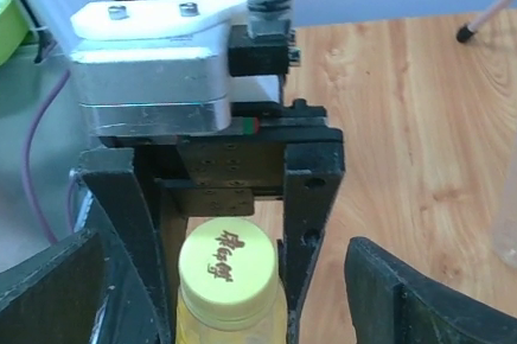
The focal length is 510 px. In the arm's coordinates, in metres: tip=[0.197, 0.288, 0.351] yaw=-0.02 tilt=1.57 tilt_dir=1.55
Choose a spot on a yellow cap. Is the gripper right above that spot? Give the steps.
Yellow cap: pixel (228, 267)
Going straight down, the gripper lands at: (223, 248)
Gap right in the image ~ 0.001 m
Gap up in the image ~ -0.006 m
Image right, in the arm's axes = (cos(yaw), sin(yaw)) = (cos(-0.02), sin(-0.02)) = (1.000, -0.020)
Image up, in the arm's axes = (-sin(yaw), cos(yaw)) = (0.020, 1.000)
Move = gap right * image right + gap up * image up = 0.001 * (1.000, -0.020) + (-0.006) * (0.020, 1.000) = (0.001, -0.006) m
Goal = tip + move = (0.197, 0.288) + (0.001, -0.006) = (0.198, 0.282) m
Length of the move = sqrt(0.001**2 + (-0.006)**2) = 0.006 m
Lined up (within 0.02 m)? 0.006 < 0.02, so yes
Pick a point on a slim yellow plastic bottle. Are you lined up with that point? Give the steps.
Slim yellow plastic bottle: pixel (231, 303)
Going straight down, the gripper lands at: (223, 248)
Gap right in the image ~ 0.002 m
Gap up in the image ~ -0.016 m
Image right, in the arm's axes = (cos(yaw), sin(yaw)) = (cos(-0.02), sin(-0.02)) = (1.000, -0.020)
Image up, in the arm's axes = (-sin(yaw), cos(yaw)) = (0.020, 1.000)
Move = gap right * image right + gap up * image up = 0.002 * (1.000, -0.020) + (-0.016) * (0.020, 1.000) = (0.002, -0.016) m
Goal = tip + move = (0.197, 0.288) + (0.002, -0.016) = (0.199, 0.272) m
Length of the move = sqrt(0.002**2 + (-0.016)**2) = 0.016 m
Lined up (within 0.02 m)? 0.016 < 0.02, so yes
